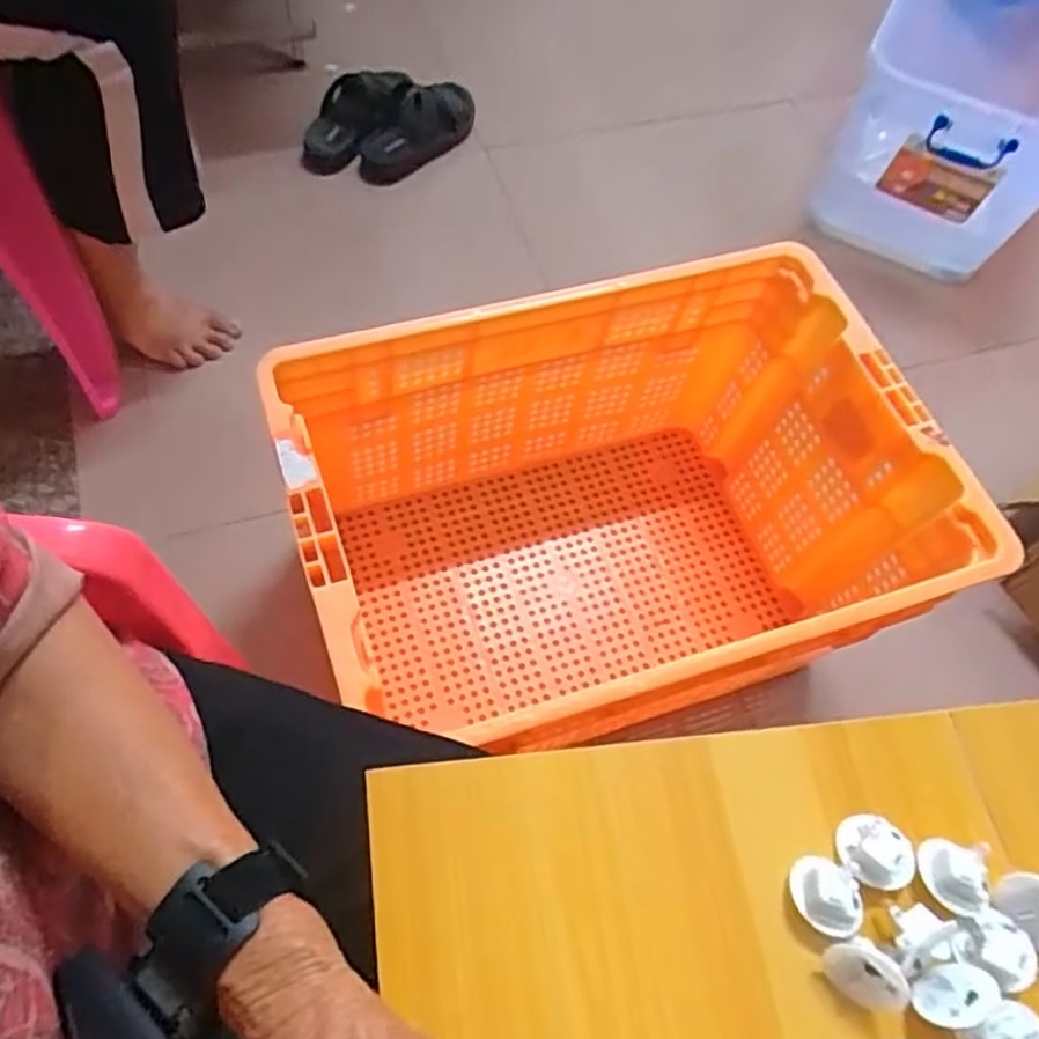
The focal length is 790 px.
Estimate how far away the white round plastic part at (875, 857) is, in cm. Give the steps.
Edge pixels: (836, 852), (915, 852)
Real span ≈ 3.6 cm
Span in the image = 915 - 836 = 79 px
Depth = focal length * real span / span in the image = 790 * 3.6 / 79 = 36.0 cm
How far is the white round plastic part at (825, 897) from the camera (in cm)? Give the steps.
Edge pixels: (825, 857), (825, 937)
Real span ≈ 3.5 cm
Span in the image = 937 - 857 = 80 px
Depth = focal length * real span / span in the image = 790 * 3.5 / 80 = 34.6 cm
